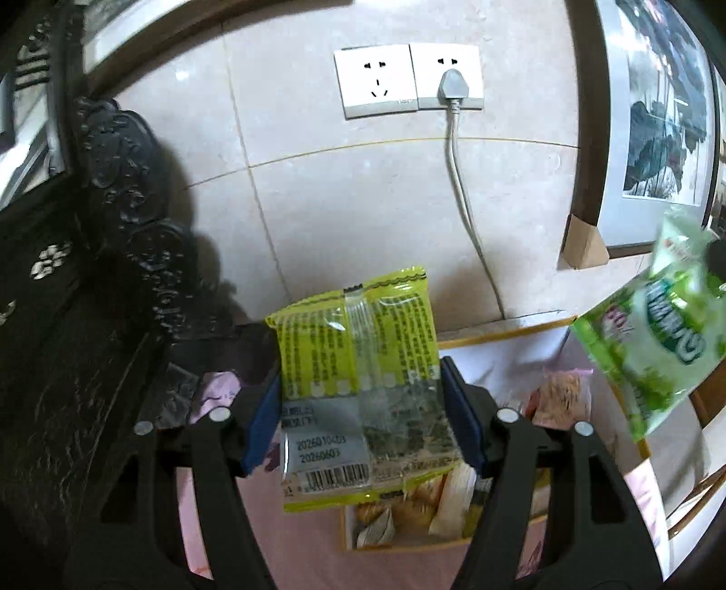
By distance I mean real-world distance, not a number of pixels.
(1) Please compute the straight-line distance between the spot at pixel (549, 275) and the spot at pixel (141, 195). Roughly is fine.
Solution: About 62 cm.
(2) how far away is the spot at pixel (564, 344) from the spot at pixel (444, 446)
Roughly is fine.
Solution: Just about 35 cm.
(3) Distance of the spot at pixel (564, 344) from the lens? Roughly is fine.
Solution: Estimated at 32 cm.
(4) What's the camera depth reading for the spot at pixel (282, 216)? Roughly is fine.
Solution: It's about 35 cm away.
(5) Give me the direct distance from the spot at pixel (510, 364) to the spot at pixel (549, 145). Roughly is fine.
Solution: Looks like 32 cm.
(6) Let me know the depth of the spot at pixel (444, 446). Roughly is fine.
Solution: 9 cm, roughly.
